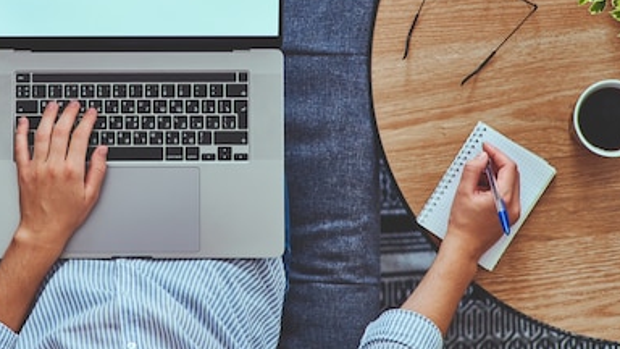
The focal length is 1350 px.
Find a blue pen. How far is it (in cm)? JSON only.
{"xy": [498, 199], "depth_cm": 154.0}
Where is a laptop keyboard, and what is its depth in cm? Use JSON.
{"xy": [150, 112], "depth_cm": 159.9}
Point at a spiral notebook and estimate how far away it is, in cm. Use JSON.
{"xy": [451, 181], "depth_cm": 157.9}
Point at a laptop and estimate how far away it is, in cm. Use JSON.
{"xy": [138, 57], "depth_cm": 160.2}
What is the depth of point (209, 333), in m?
1.562
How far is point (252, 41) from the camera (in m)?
1.600
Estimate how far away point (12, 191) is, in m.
1.610
